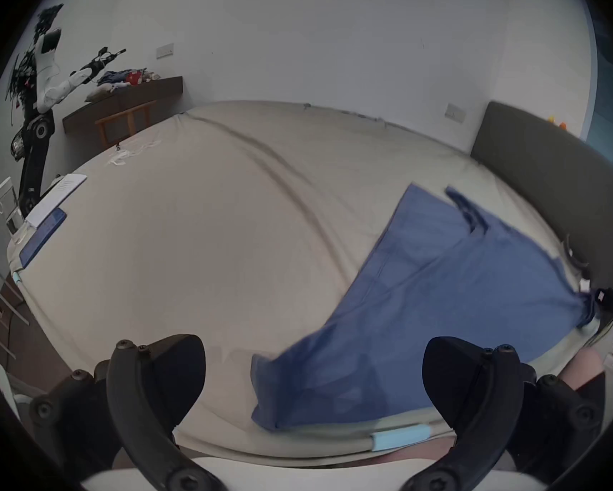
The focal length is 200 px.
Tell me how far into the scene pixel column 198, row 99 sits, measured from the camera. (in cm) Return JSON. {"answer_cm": 109.9}
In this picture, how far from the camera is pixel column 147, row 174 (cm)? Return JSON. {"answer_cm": 32.4}
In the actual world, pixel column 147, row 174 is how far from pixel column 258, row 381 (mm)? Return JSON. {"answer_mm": 429}
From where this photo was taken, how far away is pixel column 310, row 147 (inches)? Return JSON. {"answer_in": 19.3}
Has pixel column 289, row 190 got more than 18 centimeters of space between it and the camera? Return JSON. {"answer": true}
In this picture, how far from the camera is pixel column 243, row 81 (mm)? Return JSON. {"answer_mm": 1023}
